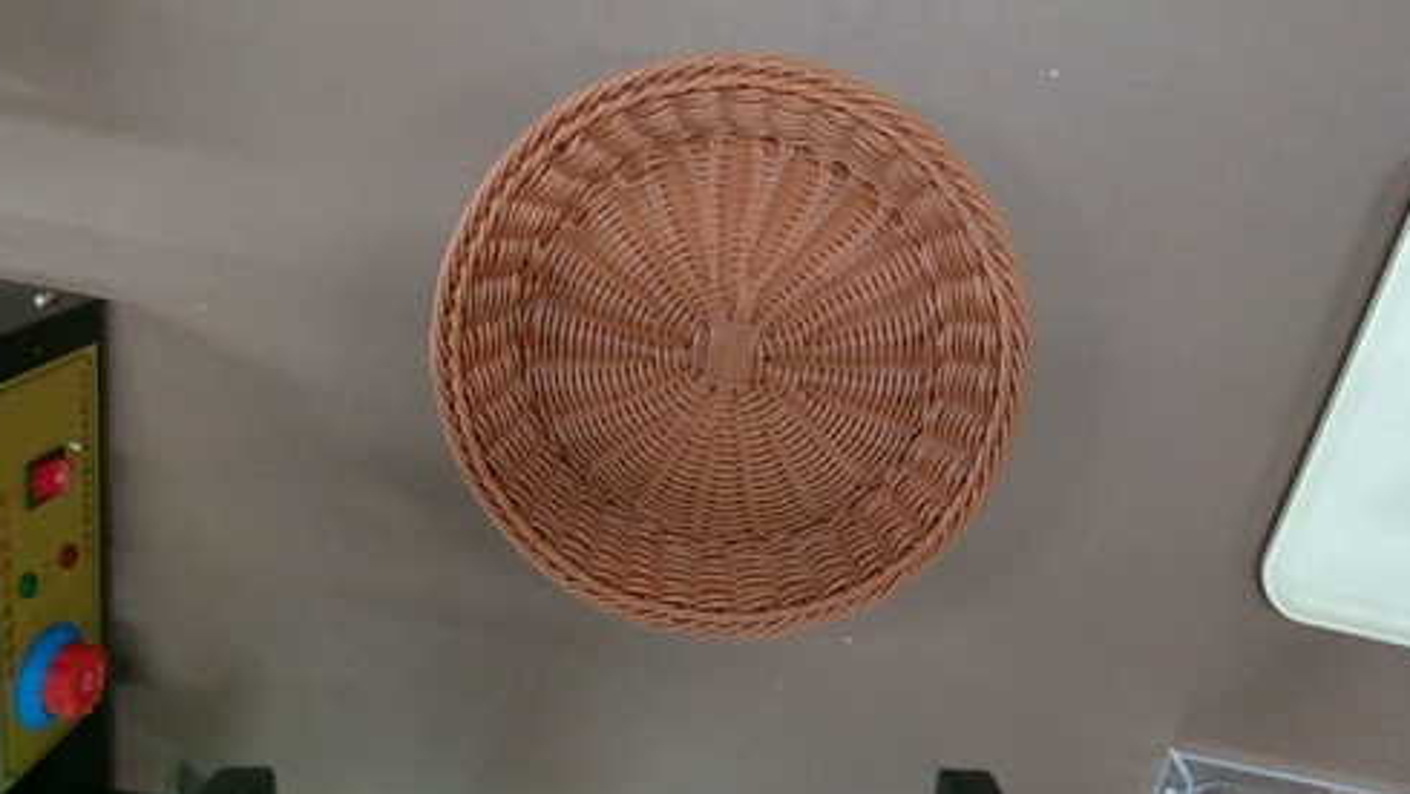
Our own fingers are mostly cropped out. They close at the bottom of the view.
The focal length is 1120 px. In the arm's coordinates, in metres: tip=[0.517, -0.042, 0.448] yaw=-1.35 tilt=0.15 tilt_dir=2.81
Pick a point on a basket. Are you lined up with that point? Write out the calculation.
Basket: at (735, 340)
Spot straight below the gripper: (735, 288)
Error right in the picture: about 0.000 m
Error up in the picture: about -0.028 m
Picture right, in the arm's axes = (cos(yaw), sin(yaw)) = (cos(-1.35), sin(-1.35)) = (0.219, -0.976)
Picture up, in the arm's axes = (-sin(yaw), cos(yaw)) = (0.976, 0.219)
Move = error right * picture right + error up * picture up = 0.000 * (0.219, -0.976) + (-0.028) * (0.976, 0.219) = (-0.027, -0.006) m
New position = tip + move = (0.517, -0.042) + (-0.027, -0.006) = (0.490, -0.048) m
Length of the move = sqrt((-0.027)^2 + (-0.006)^2) = 0.028 m
Lined up (within 0.02 m)? 0.028 >= 0.02, so no
